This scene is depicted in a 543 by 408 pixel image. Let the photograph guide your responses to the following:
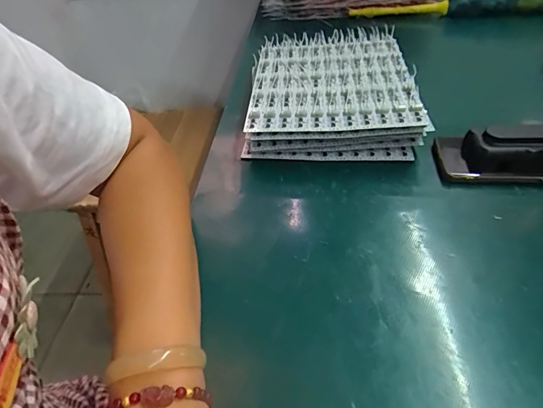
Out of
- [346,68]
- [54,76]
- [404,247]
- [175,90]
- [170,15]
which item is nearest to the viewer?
[54,76]

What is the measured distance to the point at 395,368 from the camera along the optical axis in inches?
10.54

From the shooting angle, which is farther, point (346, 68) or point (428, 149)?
point (346, 68)

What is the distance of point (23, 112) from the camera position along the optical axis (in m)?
0.242

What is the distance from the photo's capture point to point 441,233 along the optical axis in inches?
14.01

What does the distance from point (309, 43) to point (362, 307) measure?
0.415 meters

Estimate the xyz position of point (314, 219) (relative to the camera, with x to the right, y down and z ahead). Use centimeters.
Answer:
(4.3, 1.6, 38.0)

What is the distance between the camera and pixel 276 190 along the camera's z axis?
42.1cm

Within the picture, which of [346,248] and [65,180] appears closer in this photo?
[65,180]

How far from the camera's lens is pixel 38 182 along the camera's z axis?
0.264 metres

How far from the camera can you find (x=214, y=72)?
1419 millimetres

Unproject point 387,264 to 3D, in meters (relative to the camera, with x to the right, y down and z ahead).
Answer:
(0.100, 0.052, 0.333)

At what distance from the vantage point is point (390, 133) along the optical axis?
0.420 metres

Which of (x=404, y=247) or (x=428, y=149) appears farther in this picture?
(x=428, y=149)

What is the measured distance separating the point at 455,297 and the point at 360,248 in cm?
8.5

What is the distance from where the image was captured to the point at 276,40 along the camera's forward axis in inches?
23.83

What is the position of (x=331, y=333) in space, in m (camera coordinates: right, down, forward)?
(0.046, 0.098, 0.291)

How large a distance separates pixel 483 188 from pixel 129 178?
33.7cm

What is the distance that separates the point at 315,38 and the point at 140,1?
104.5 centimetres

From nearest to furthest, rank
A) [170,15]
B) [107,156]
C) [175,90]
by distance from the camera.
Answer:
1. [107,156]
2. [170,15]
3. [175,90]

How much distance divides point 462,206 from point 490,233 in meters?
0.041

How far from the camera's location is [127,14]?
4.581 feet

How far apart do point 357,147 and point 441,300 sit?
0.656 feet
